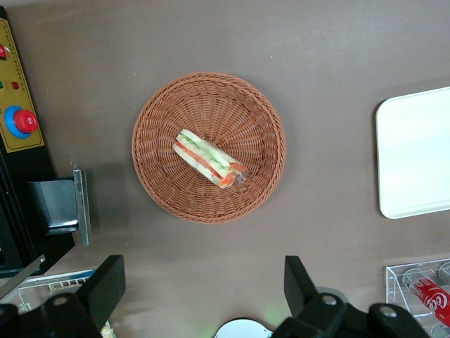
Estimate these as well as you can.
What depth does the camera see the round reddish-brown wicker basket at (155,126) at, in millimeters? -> 537 mm
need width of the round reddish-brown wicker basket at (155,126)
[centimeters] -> 29.1 cm
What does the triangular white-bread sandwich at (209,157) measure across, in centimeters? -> 5.2 cm
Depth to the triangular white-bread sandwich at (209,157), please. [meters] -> 0.477 m
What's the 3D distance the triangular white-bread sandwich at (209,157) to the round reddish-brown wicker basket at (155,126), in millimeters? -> 143 mm
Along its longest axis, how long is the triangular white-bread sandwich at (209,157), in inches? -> 6.4 in
